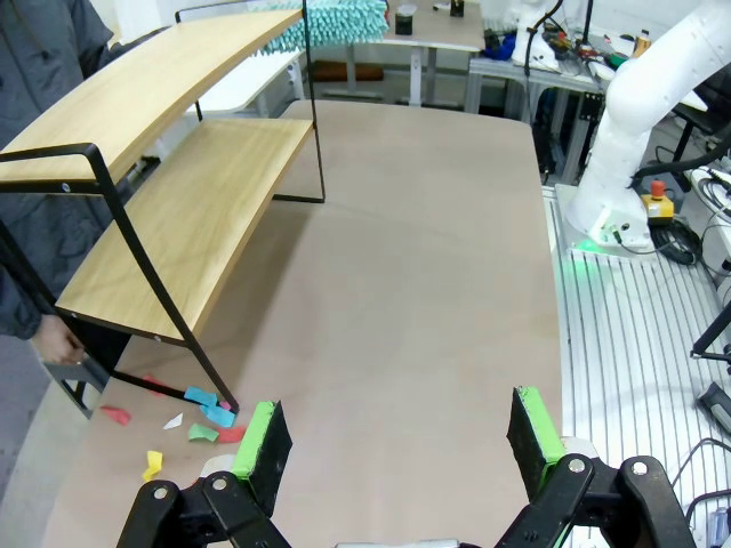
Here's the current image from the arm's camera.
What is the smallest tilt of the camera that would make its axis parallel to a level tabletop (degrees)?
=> 49°
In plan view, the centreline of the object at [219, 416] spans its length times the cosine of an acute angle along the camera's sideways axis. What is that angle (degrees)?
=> 20°
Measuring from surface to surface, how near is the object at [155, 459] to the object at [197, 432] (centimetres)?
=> 3.8 cm
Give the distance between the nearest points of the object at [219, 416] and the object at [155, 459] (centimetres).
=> 7.4 cm
